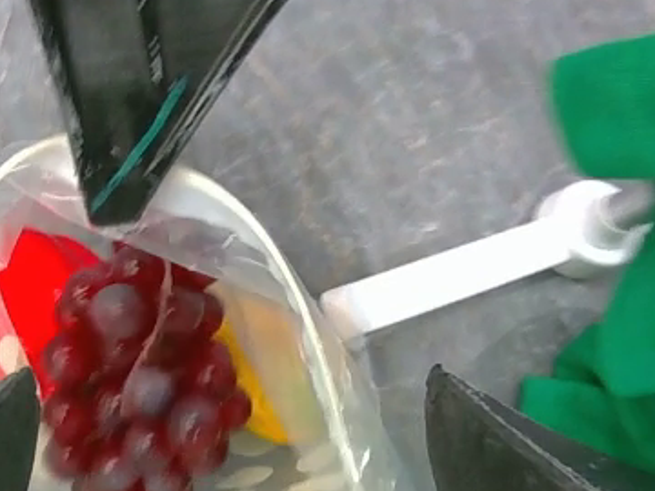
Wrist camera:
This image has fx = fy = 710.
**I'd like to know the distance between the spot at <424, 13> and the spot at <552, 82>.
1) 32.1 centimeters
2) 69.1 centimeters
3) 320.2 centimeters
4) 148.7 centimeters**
1

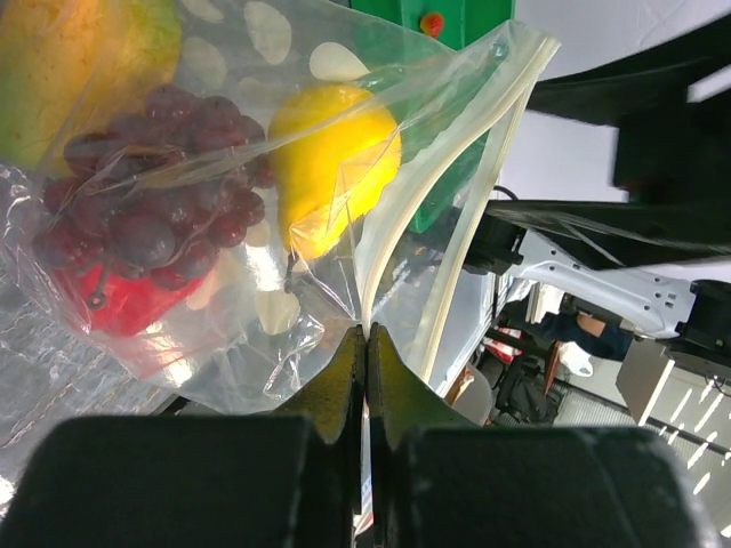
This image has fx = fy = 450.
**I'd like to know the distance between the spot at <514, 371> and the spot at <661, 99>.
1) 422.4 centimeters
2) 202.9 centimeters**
1

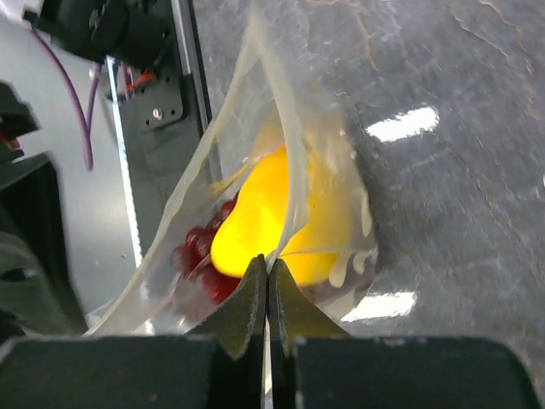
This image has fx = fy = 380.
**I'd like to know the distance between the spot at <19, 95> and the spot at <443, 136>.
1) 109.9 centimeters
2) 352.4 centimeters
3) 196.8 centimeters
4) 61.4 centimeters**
4

